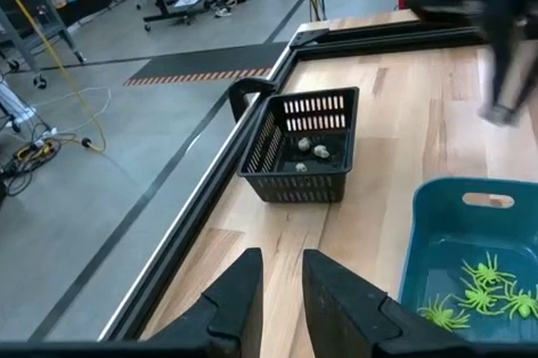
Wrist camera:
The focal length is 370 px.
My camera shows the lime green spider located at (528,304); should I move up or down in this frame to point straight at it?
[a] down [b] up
a
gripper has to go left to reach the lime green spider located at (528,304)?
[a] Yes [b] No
b
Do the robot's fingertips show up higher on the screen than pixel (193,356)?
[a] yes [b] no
a
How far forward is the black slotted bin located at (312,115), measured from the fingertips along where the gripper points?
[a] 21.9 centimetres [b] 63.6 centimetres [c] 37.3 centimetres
c
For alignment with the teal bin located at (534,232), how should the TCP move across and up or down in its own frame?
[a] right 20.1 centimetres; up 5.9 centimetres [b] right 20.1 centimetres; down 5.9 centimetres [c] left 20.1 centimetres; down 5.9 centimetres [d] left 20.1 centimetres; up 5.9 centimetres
b
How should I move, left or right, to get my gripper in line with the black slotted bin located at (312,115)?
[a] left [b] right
b
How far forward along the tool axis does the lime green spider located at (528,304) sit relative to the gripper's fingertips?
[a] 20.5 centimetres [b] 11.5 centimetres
b
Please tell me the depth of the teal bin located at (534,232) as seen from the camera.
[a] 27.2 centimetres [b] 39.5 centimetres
a
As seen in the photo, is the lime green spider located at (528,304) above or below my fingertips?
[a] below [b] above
a
